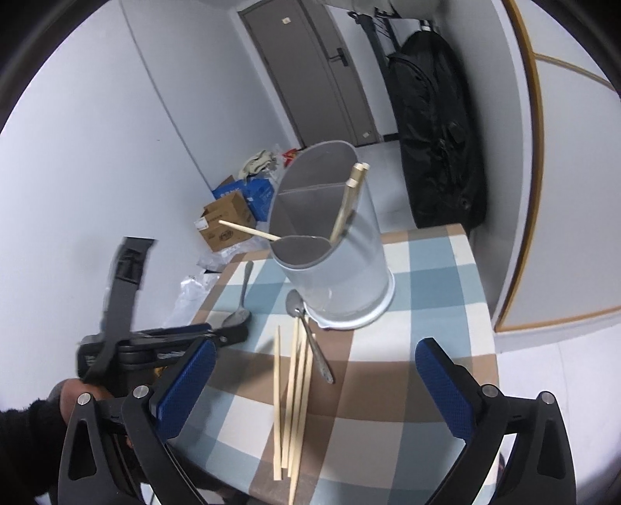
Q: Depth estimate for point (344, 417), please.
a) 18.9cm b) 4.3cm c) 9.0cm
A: a
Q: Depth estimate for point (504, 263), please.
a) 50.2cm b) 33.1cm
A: b
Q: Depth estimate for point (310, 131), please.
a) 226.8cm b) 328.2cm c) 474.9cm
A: a
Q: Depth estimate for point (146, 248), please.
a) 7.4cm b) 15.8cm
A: b
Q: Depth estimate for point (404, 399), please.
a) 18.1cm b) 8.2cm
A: a
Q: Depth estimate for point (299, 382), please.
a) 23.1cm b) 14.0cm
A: a
